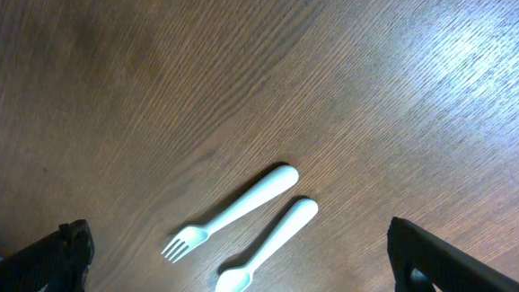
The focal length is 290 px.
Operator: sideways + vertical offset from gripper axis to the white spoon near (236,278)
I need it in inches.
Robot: Right 0.1 in, down 7.9 in.
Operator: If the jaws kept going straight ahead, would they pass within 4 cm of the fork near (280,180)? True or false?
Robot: False.
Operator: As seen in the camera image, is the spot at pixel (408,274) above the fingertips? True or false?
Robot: False.
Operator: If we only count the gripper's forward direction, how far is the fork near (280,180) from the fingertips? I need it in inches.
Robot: 5.3 in.
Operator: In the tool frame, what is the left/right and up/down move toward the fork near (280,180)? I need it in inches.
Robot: Right 1.6 in, down 2.8 in.
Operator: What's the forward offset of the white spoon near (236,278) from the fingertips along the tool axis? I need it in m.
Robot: 0.142 m.
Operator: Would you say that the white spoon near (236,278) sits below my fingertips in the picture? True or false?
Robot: True.
